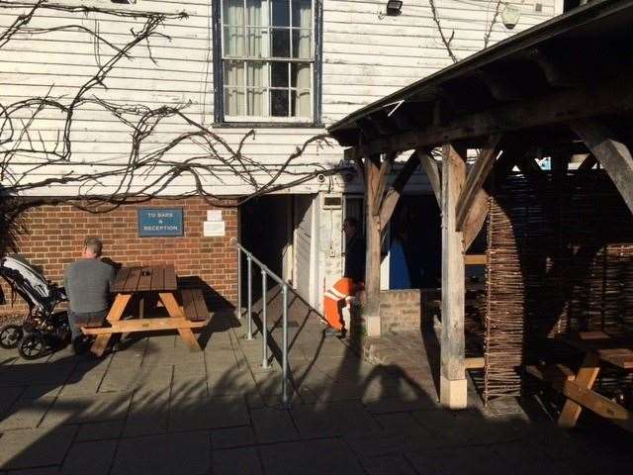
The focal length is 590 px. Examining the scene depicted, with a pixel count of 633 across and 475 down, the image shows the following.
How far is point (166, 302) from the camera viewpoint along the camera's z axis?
22.4 ft

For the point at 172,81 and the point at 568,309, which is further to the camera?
the point at 172,81

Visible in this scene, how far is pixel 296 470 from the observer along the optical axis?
4.25 metres

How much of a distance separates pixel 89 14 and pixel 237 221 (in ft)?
11.6

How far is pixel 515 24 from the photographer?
9.45 metres

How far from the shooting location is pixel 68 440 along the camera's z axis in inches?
183

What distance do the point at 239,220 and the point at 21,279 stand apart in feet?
11.3

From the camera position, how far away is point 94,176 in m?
8.38

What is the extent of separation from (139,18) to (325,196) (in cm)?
364

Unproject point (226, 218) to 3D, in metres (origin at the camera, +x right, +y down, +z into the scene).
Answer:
(-1.36, -0.29, 9.02)

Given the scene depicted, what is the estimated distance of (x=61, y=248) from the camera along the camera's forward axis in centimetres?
847

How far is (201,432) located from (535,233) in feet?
11.1

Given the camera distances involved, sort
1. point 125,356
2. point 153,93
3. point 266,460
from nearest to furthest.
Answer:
point 266,460 < point 125,356 < point 153,93

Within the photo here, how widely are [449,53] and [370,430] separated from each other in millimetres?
6420

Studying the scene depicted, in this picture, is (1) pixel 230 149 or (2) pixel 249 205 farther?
(2) pixel 249 205

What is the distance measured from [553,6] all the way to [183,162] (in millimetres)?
6451

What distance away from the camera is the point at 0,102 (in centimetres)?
791

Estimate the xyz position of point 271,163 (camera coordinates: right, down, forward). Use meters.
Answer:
(-0.68, -1.11, 8.89)

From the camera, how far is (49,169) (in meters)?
8.22

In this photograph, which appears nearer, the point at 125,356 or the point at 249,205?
the point at 125,356

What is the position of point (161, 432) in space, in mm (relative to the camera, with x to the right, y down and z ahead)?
(-1260, 1590, 4820)

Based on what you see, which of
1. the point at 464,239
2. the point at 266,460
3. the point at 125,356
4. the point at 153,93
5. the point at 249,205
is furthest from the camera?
the point at 249,205

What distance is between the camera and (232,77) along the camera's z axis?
28.7ft
